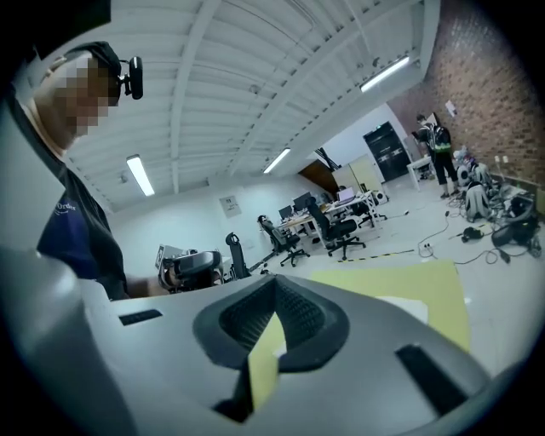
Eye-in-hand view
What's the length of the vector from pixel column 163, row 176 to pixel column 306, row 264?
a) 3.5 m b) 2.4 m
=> a
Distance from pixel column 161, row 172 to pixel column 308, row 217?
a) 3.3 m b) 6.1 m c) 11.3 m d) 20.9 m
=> a
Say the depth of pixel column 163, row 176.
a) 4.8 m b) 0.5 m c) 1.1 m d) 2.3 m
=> d
